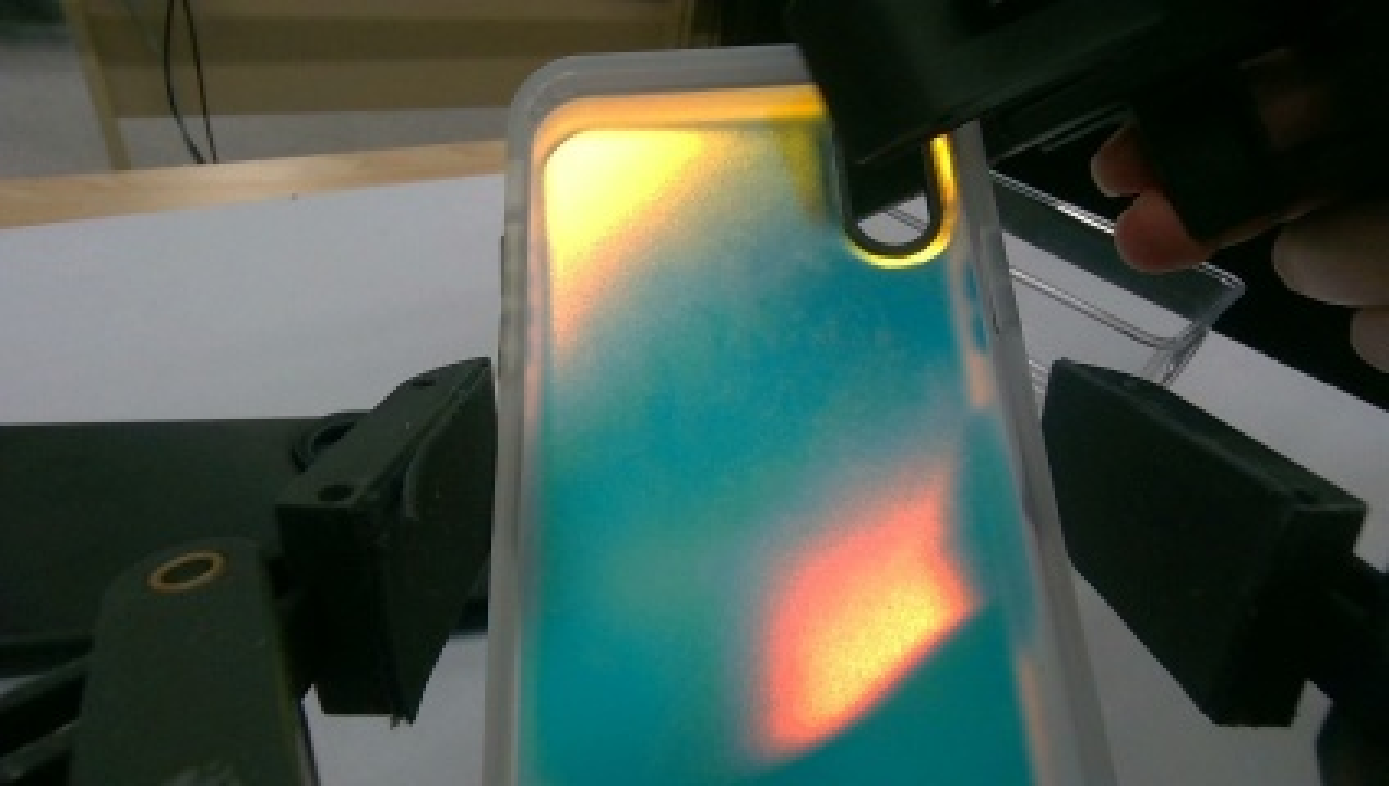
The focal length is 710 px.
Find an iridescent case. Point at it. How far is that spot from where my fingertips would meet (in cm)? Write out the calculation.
Where the fingertips would meet: pixel (758, 406), depth ≈ 11.2 cm
Iridescent case: pixel (784, 614), depth ≈ 7.9 cm
Ahead = object depth - fingertip depth = 7.9 - 11.2 = -3.3 cm
Right of the fingertips ≈ 0.0 cm
Down from the fingertips ≈ 2.3 cm
Total distance = √(ahead² + right² + down²) = √((-3.3)² + 0.0² + 2.3²) = 4.0 cm
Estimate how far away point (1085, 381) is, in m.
0.086
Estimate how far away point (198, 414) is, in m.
0.226
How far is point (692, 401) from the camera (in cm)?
8.9
